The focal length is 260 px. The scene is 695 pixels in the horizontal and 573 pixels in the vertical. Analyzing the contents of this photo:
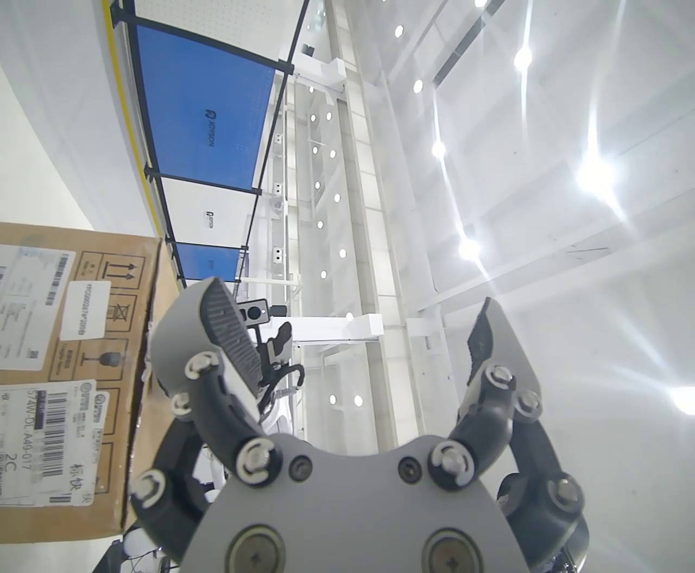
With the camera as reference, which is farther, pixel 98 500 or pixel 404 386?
pixel 404 386

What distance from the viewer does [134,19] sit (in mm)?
1432

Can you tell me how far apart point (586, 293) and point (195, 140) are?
4.994 m

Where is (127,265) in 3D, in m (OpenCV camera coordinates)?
(-0.202, -0.019, 0.220)

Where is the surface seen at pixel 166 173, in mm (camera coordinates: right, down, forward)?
(-1937, -1164, 2564)

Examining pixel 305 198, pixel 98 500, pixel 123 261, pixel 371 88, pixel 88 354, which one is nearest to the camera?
pixel 98 500

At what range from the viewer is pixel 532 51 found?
12.359 ft

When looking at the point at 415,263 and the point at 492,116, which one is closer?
the point at 492,116

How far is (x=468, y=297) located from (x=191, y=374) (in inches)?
211.41

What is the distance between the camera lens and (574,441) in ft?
11.262

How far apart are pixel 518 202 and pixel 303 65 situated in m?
6.246

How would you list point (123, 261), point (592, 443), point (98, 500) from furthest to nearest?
point (592, 443) > point (123, 261) > point (98, 500)

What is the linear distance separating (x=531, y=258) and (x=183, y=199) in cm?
496.1

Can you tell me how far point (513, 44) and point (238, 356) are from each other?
6318 mm

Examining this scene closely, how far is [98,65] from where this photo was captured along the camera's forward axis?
1.353 metres

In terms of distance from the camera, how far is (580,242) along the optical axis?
355.8cm

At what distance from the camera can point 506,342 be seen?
10.0 centimetres

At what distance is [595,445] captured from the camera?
3.204 meters

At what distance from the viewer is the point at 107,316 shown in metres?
0.199

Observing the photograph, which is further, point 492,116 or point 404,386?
point 404,386

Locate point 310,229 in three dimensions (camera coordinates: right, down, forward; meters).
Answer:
(-1.401, -1.845, 8.303)

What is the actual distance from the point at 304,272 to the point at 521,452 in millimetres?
8245

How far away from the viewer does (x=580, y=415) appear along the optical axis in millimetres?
3405
